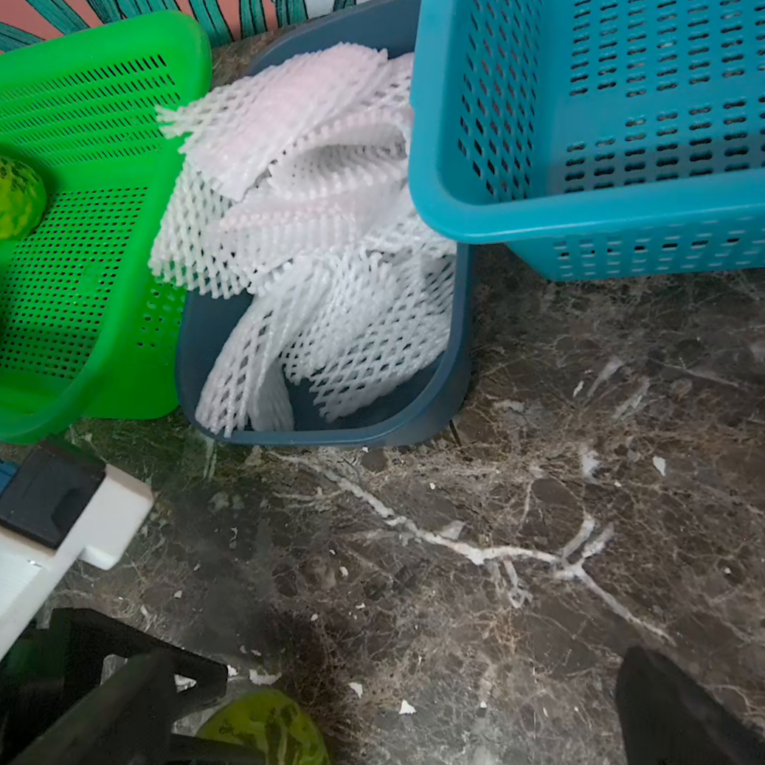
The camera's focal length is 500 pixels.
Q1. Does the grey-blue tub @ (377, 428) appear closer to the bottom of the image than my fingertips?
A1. no

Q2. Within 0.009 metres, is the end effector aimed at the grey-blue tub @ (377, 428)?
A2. no

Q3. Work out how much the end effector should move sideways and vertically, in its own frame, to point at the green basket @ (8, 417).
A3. 0.208 metres to the left; 0.041 metres down

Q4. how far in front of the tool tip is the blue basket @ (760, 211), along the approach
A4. 0.093 metres

